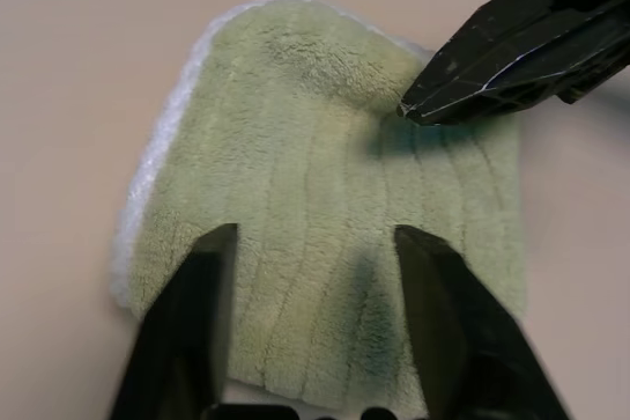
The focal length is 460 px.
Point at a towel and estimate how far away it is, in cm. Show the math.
Pixel: (280, 139)
Edges: (259, 385), (418, 48)
Apparent span = sqrt((418 - 259)**2 + (385 - 48)**2) = 373 px
True span ~ 13.2 cm
Distance = focal length * true span / apparent span = 460 * 13.2 / 373 = 16.3 cm
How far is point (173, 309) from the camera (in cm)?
7.8
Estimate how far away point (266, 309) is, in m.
0.149
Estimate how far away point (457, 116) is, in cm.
14.0
